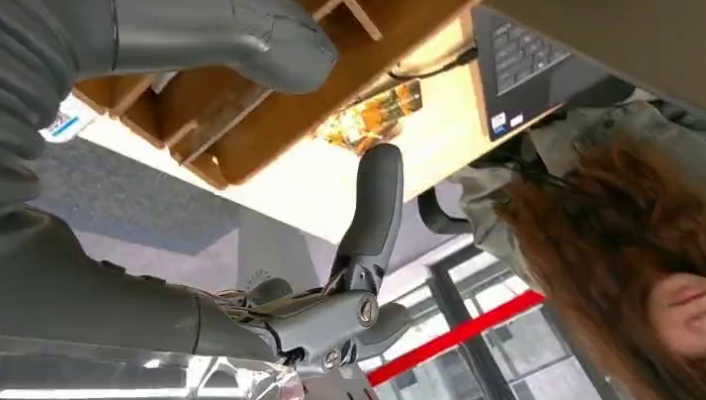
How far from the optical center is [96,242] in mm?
1649

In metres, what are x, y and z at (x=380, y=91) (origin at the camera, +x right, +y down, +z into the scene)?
(0.025, -0.102, 0.406)

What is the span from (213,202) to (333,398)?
38.20 inches

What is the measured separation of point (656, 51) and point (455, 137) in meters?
0.343

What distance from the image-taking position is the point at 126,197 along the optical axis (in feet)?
4.980

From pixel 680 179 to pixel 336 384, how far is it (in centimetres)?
91.1

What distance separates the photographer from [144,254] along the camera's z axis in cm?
187.5

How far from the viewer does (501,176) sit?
825 millimetres

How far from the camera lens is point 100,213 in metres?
1.527

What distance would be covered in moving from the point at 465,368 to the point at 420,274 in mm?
818

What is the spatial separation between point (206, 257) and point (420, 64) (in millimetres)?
1952

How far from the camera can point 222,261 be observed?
2.224m

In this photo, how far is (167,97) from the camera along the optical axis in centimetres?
19.6

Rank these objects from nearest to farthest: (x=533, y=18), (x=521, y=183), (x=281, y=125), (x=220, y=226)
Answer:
1. (x=281, y=125)
2. (x=533, y=18)
3. (x=521, y=183)
4. (x=220, y=226)

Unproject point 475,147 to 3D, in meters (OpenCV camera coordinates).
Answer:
(0.165, -0.072, 0.588)

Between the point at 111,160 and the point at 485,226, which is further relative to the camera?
the point at 111,160

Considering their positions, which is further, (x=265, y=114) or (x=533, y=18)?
(x=533, y=18)

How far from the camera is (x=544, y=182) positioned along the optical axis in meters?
0.790

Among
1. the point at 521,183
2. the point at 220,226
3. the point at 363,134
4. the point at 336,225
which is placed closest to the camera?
the point at 363,134

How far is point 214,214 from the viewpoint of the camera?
183.1cm

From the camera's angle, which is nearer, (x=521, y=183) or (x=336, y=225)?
(x=336, y=225)

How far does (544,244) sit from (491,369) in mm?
2969

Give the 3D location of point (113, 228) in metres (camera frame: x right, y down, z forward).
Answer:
(-0.941, 0.110, 1.628)
